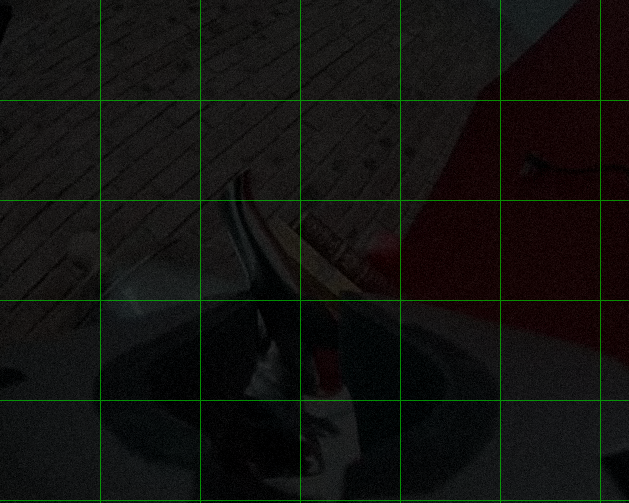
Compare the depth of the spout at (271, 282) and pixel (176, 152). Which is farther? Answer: Pixel (176, 152)
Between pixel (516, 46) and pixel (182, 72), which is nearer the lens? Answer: Pixel (182, 72)
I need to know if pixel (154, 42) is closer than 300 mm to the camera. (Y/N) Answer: N
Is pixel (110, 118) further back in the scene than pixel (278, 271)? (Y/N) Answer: Y
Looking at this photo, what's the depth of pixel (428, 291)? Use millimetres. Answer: 422 mm
